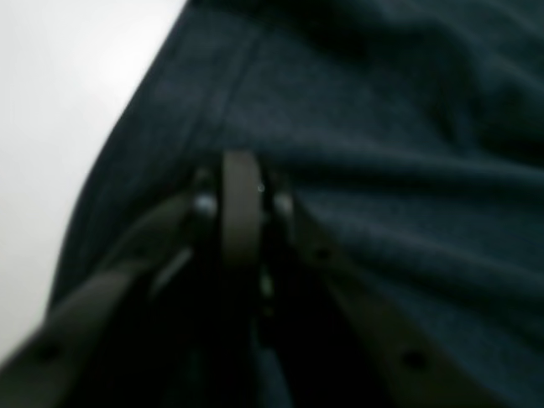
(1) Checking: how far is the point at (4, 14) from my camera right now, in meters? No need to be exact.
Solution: 0.11
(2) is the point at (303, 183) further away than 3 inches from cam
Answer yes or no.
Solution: yes
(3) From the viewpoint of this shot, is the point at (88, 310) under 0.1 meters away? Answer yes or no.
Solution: yes
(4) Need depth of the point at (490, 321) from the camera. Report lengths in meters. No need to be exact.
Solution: 0.15
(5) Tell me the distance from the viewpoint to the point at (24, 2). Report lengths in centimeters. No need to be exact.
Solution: 11
